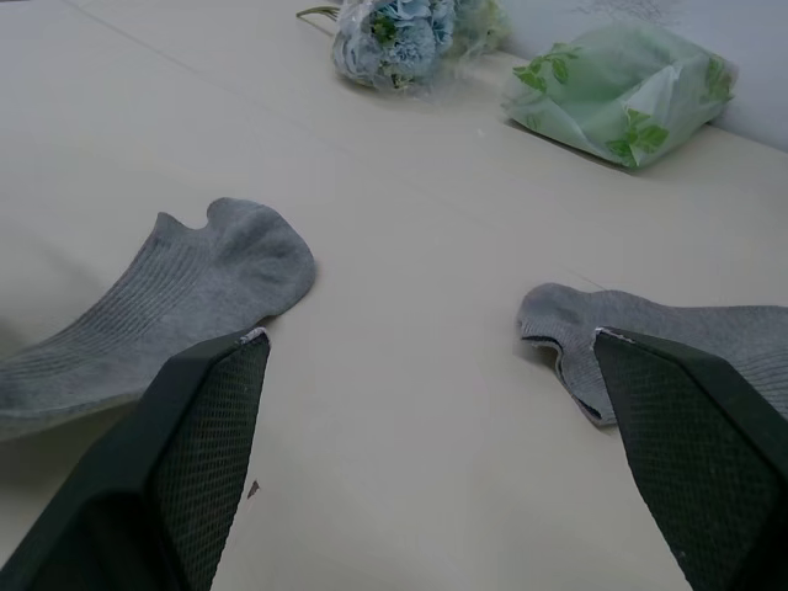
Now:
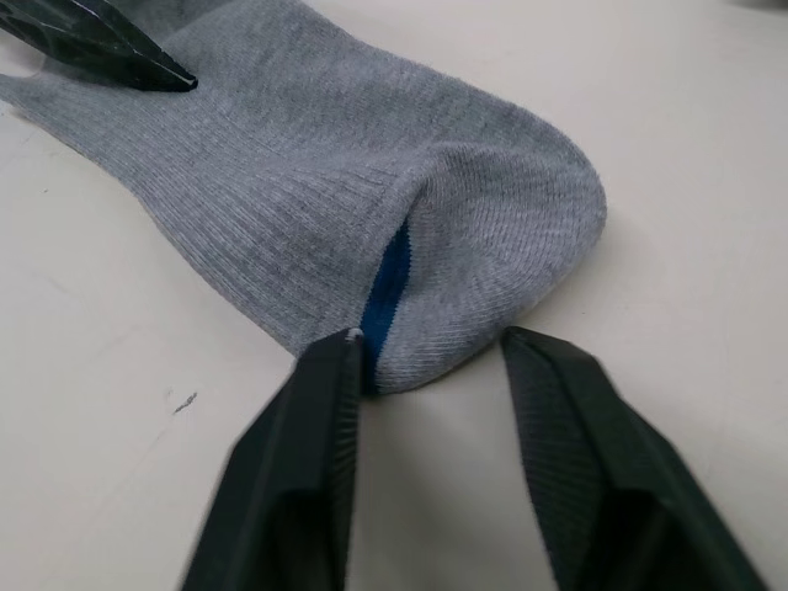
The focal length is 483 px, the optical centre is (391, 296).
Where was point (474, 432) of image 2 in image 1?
out of view
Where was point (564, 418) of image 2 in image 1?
on the gripper
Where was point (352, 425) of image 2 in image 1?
on the gripper
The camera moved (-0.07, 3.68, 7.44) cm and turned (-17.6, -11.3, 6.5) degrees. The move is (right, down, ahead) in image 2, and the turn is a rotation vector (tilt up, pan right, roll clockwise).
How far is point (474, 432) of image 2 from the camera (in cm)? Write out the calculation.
Same point in image 1: out of view, so can't triangulate
Estimated depth: about 9.4 cm
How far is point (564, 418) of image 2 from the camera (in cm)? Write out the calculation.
Same point in image 1: it moves with the camera, so can't triangulate
Estimated depth: about 6.9 cm
